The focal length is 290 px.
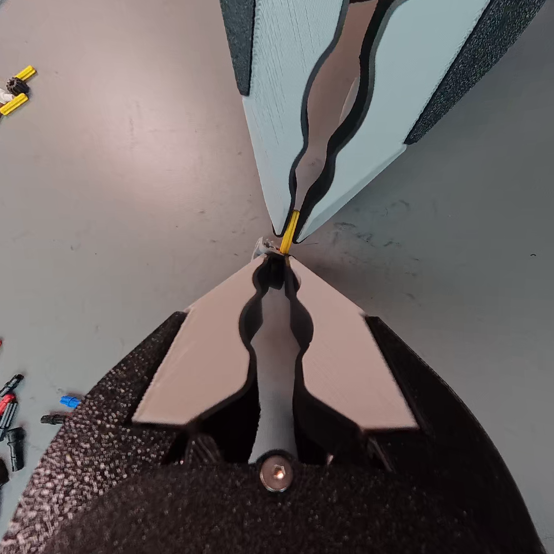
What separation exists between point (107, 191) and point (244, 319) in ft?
0.540

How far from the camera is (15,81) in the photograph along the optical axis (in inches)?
8.77

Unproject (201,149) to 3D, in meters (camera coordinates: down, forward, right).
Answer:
(-0.083, 0.191, -0.049)

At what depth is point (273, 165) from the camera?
0.119 m

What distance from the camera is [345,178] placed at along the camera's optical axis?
0.390 feet

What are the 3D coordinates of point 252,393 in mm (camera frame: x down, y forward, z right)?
(30, 72, -6)

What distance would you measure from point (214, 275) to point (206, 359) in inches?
3.89

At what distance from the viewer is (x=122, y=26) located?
22.5cm

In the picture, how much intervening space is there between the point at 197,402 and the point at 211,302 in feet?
0.132

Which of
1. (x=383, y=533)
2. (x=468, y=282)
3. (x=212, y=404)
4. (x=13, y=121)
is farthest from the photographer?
(x=13, y=121)

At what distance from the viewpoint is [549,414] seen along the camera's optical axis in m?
0.128

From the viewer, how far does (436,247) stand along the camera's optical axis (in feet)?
0.498

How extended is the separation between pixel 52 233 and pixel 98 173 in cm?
5.2

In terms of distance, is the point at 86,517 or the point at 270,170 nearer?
the point at 86,517

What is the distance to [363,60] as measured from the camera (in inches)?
3.97

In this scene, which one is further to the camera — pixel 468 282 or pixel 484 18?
pixel 468 282

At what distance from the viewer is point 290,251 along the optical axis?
16.6 centimetres

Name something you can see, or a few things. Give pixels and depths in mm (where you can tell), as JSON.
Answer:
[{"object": "grey table", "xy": [126, 186], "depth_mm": 196}, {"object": "small light-grey connector", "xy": [263, 246]}]
